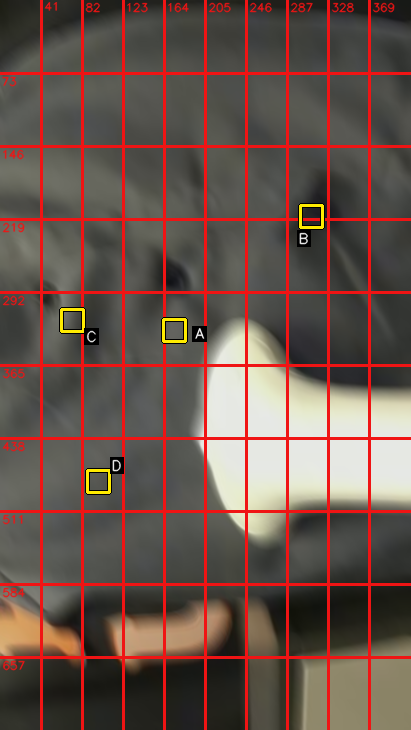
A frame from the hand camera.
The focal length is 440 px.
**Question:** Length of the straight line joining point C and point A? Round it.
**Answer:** ~8cm

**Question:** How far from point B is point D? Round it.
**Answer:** ~22cm

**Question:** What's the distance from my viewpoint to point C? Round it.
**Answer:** ~28cm

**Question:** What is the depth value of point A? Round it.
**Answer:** ~27cm

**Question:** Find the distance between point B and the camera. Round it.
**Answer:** ~25cm

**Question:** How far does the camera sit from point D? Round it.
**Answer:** ~28cm

